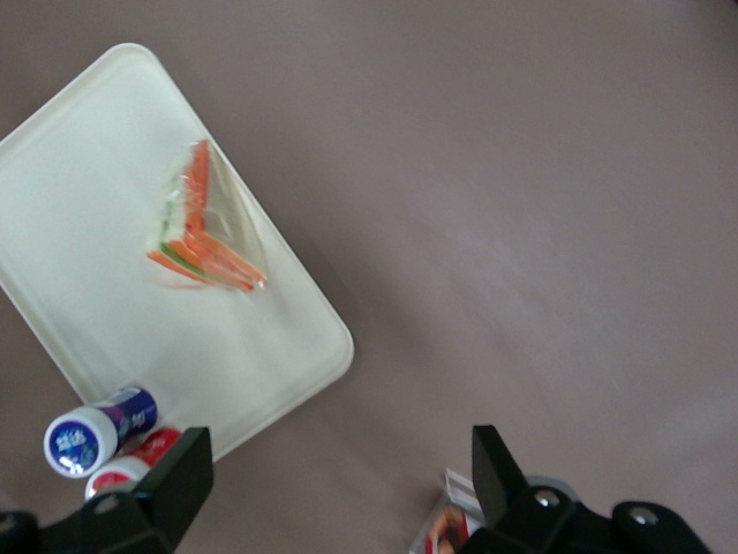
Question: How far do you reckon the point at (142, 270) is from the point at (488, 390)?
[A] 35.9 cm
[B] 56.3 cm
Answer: A

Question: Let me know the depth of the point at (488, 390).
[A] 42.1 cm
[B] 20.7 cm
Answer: A

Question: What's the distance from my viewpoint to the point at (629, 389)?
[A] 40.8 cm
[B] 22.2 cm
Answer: A

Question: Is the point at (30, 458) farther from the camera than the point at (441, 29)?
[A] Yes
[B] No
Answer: A

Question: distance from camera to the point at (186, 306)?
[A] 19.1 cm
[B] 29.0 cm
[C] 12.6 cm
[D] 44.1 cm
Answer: D

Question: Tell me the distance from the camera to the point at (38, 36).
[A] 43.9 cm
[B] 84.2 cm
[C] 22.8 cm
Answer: A

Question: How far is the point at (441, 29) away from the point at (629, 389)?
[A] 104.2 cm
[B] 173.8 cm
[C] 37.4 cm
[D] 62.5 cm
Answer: C

